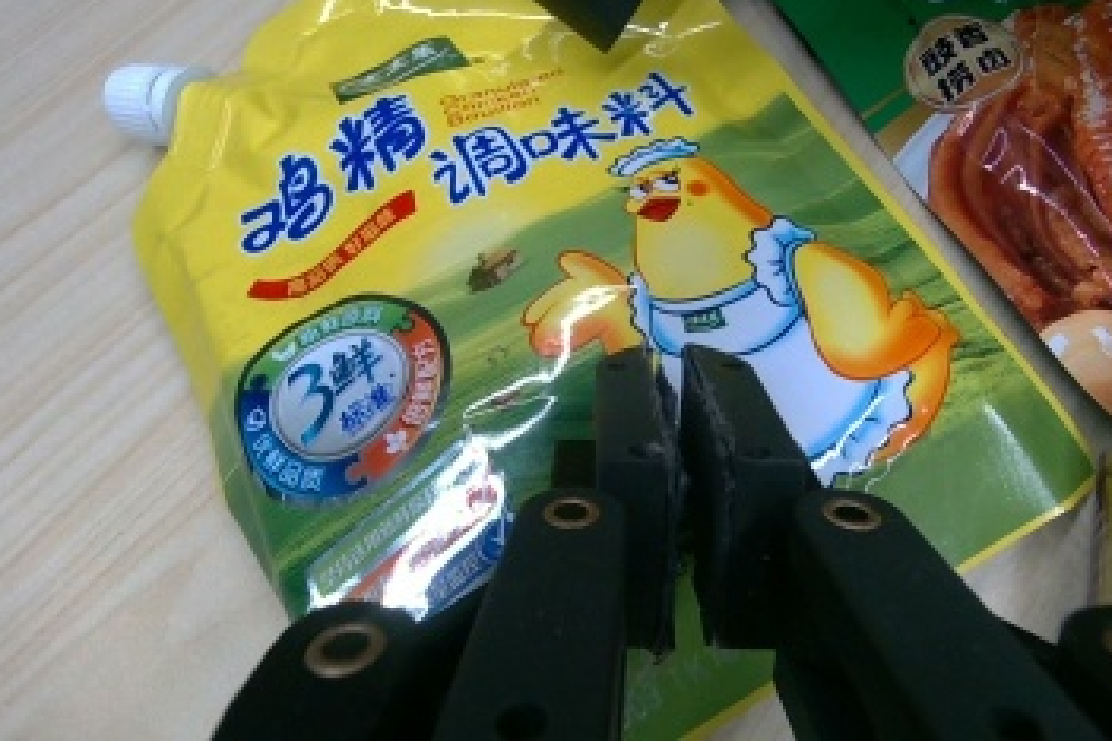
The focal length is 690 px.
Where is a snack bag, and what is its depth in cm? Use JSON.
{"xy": [467, 204], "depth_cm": 13.8}
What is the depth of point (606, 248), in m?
0.130
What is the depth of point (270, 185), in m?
0.151
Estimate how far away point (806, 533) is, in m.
0.066
